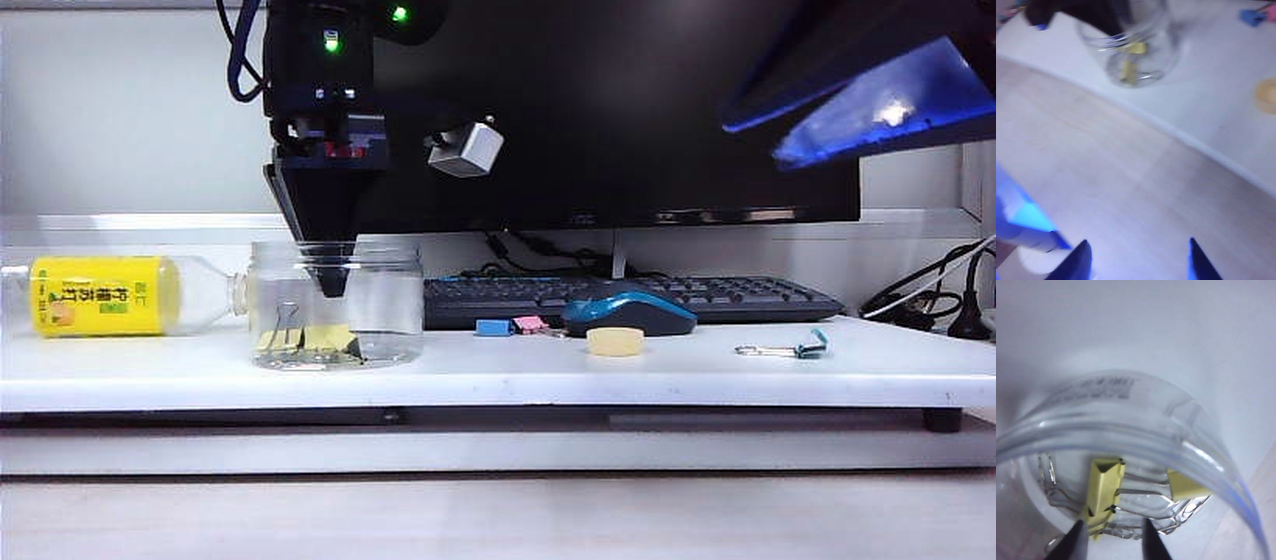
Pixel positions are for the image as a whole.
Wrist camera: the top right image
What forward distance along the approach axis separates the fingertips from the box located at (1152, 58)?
26.2 cm
